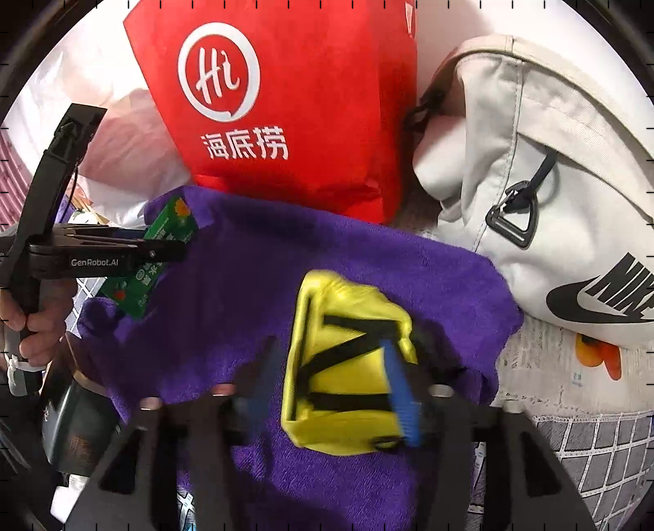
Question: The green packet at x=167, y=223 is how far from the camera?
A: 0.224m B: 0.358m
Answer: A: 0.224m

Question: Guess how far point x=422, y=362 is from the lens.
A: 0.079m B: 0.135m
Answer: B: 0.135m

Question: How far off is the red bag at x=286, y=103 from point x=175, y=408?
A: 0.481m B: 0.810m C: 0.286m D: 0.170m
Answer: D: 0.170m

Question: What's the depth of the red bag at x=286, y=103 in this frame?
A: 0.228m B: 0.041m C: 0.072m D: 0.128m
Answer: D: 0.128m

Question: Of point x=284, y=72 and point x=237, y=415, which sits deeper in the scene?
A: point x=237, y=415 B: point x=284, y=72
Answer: B: point x=284, y=72

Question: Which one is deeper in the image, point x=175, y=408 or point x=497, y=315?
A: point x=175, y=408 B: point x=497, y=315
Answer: B: point x=497, y=315

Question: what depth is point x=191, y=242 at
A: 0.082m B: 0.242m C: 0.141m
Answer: B: 0.242m

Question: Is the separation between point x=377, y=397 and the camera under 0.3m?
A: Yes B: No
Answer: A: Yes

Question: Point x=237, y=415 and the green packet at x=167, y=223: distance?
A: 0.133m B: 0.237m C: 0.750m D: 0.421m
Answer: B: 0.237m

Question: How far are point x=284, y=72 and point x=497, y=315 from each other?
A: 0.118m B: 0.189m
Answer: B: 0.189m

